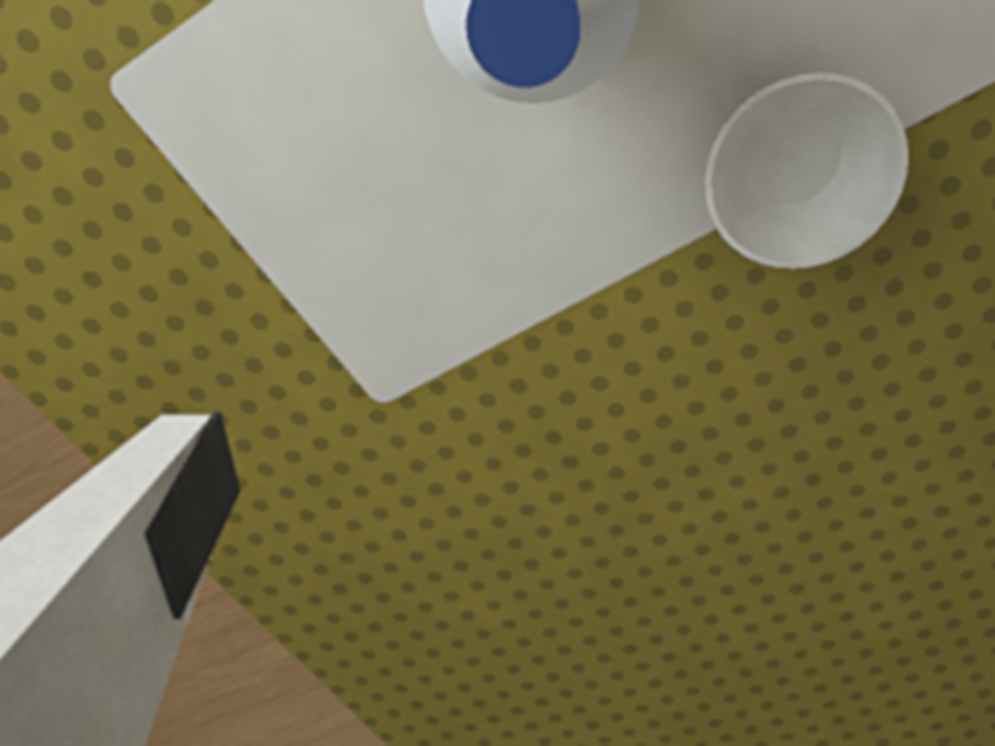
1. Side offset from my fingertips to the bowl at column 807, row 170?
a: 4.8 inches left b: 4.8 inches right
b
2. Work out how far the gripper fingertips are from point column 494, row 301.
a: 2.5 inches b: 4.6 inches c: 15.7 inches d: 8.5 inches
c
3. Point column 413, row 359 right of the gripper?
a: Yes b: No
b
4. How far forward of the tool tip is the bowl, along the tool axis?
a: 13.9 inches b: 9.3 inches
a
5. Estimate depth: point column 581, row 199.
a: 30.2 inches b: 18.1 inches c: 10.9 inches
b
